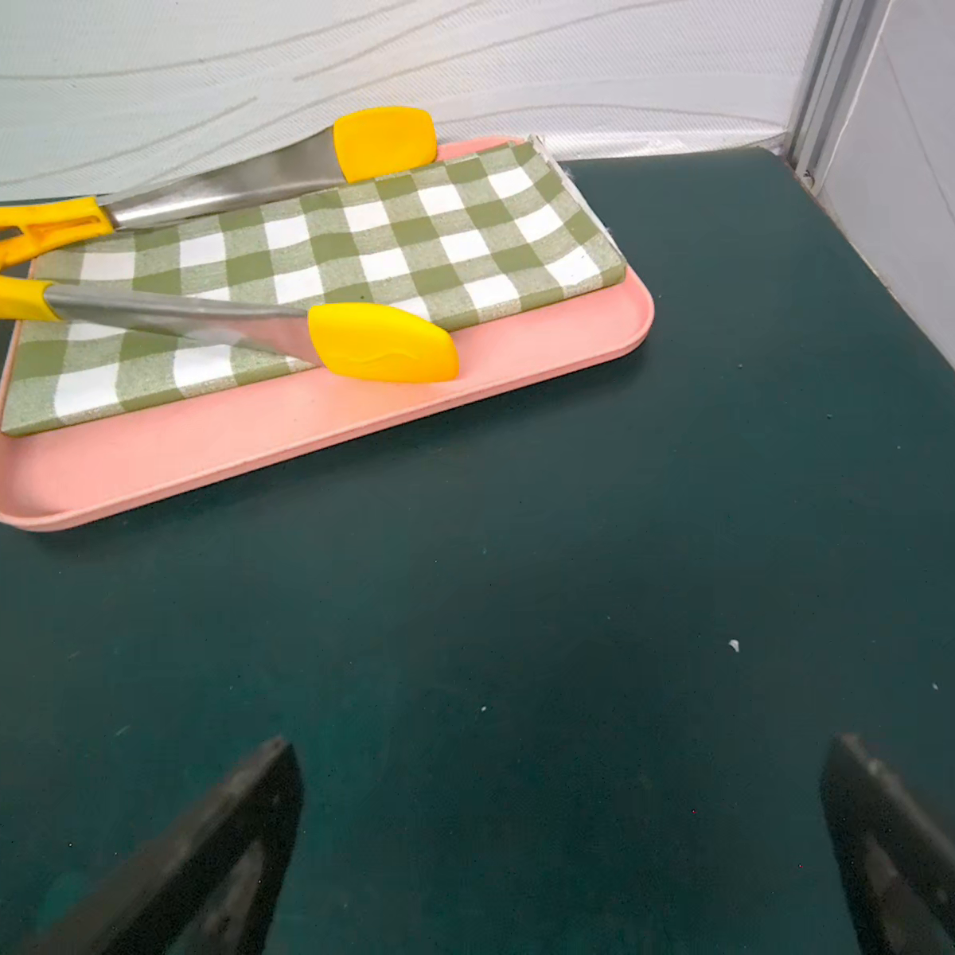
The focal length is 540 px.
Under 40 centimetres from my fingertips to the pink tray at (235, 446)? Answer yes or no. Yes.
